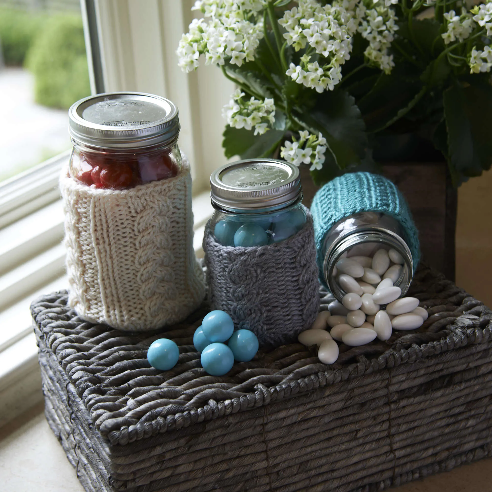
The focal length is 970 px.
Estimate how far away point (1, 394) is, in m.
0.899
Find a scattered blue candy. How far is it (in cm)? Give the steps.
Location: (217, 326)
Edge pixels: (205, 316), (230, 336)
Size in the image = √((230 − 205)² + (336 − 316)²) = 32 px
Real size ≈ 2.5 cm
Distance from the camera = focal length × real size ÷ size in the image = 970 × 2.5 ÷ 32 = 75.8 cm
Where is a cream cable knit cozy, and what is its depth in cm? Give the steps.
Location: (132, 253)
Edge pixels: (114, 191), (153, 328)
Size in the image = √((153 − 114)² + (328 − 191)²) = 142 px
Real size ≈ 11.5 cm
Distance from the camera = focal length × real size ÷ size in the image = 970 × 11.5 ÷ 142 = 78.6 cm
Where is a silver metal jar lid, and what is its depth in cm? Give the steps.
Location: (123, 120)
Edge pixels: (69, 121), (178, 119)
Size in the image = √((178 − 69)² + (121 − 119)²) = 109 px
Real size ≈ 8.6 cm
Distance from the camera = focal length × real size ÷ size in the image = 970 × 8.6 ÷ 109 = 76.5 cm
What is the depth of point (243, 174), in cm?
77.9
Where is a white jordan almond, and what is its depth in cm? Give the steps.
Location: (402, 305)
Edge pixels: (386, 310), (419, 301)
Size in the image = √((419 − 386)² + (310 − 301)²) = 34 px
Real size ≈ 2.8 cm
Distance from the camera = focal length × real size ÷ size in the image = 970 × 2.8 ÷ 34 = 79.9 cm
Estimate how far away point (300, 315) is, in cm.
79.2
